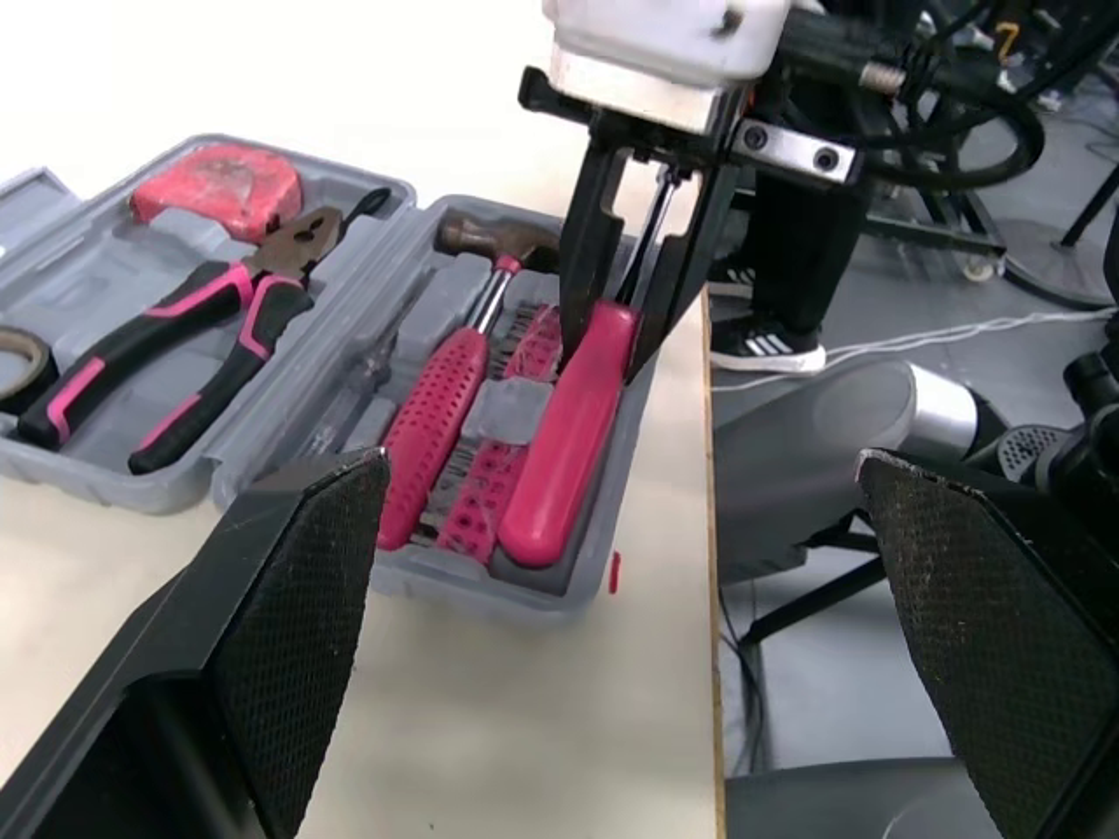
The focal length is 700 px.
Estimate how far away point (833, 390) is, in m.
0.419
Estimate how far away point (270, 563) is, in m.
0.065
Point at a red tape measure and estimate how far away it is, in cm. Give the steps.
Pixel: (217, 179)
Edges: (152, 176), (301, 204)
Apparent size = √((301 - 152)² + (204 - 176)²) = 152 px
Real size ≈ 6.5 cm
Distance from the camera = focal length × real size / apparent size = 700 × 6.5 / 152 = 29.9 cm
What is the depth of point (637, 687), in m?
0.204
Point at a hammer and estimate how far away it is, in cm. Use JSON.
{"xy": [437, 409], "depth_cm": 24.1}
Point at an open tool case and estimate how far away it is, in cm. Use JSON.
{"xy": [97, 485], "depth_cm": 20.8}
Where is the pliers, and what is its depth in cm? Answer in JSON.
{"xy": [256, 345], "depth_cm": 25.3}
